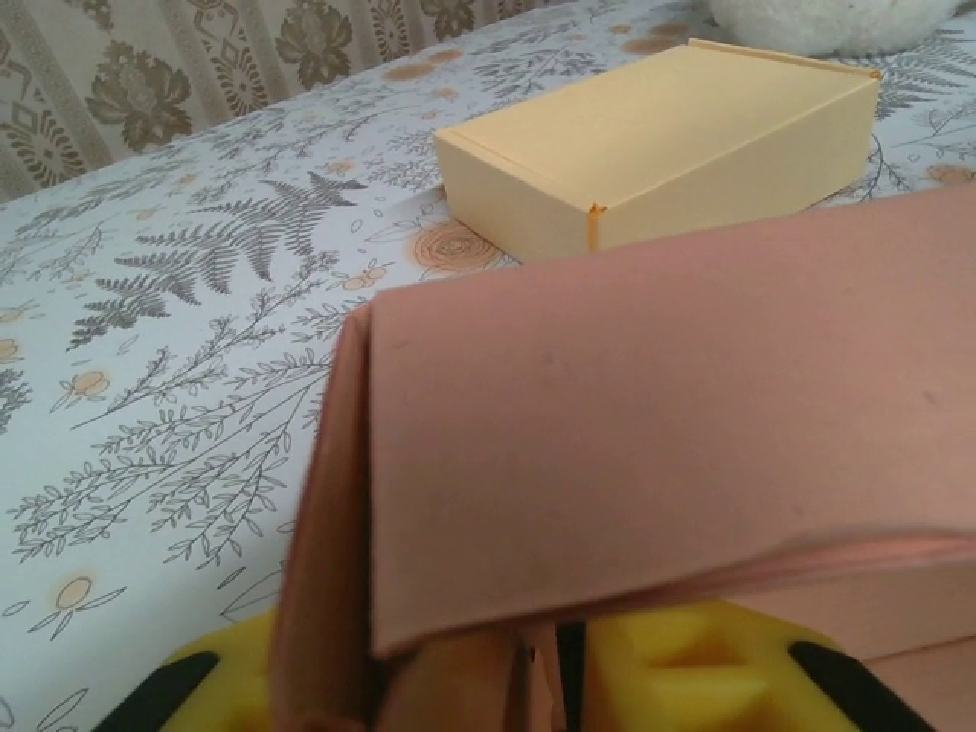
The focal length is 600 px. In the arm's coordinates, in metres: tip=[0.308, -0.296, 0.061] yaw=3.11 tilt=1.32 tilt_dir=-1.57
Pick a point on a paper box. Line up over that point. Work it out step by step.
Paper box: at (703, 136)
Spot straight below the gripper: (529, 697)
Gap right in the image ≈ 0.076 m
Gap up in the image ≈ 0.168 m
Image right, in the arm's axes = (cos(yaw), sin(yaw)) = (cos(3.11), sin(3.11)) = (-1.000, 0.032)
Image up, in the arm's axes = (-sin(yaw), cos(yaw)) = (-0.032, -1.000)
Move = gap right · image right + gap up · image up = 0.076 · (-1.000, 0.032) + 0.168 · (-0.032, -1.000) = (-0.081, -0.166) m
New position = tip + move = (0.308, -0.296) + (-0.081, -0.166) = (0.227, -0.462) m
Distance to move = √((-0.081)² + (-0.166)²) = 0.185 m
Lined up before the move (within 0.02 m)? 0.185 ≥ 0.02, so no
